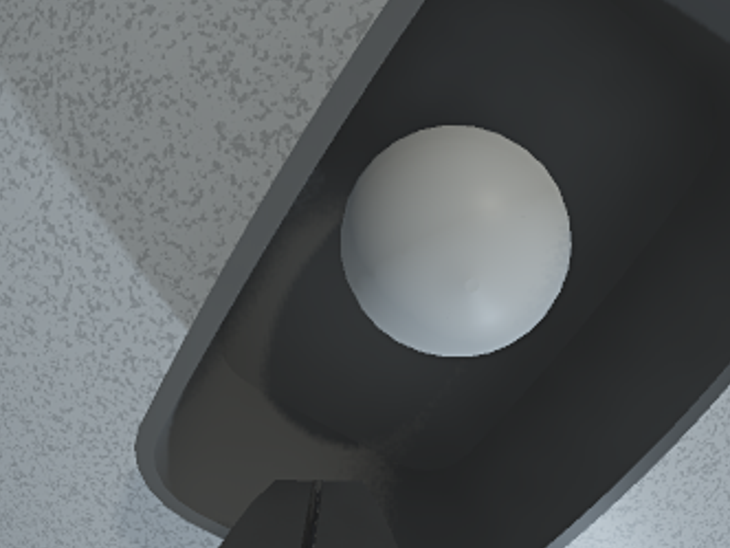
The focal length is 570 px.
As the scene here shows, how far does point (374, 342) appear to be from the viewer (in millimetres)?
214

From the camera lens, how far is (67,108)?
18.7 cm

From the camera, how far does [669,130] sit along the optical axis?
0.179 metres

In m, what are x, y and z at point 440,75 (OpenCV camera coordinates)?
(0.025, -0.065, 0.177)

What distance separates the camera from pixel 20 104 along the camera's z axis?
186mm

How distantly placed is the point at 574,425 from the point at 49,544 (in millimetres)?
300

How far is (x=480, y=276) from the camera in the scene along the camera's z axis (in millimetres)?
131

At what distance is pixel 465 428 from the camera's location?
0.745ft

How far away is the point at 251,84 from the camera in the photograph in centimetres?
18.3

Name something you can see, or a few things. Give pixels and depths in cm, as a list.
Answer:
- bin (656,192): 18.8 cm
- ball (456,240): 13.0 cm

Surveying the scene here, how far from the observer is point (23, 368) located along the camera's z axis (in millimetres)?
230

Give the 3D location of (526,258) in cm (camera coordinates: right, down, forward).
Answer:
(3.9, -0.4, 13.3)

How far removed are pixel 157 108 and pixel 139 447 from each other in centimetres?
11.6
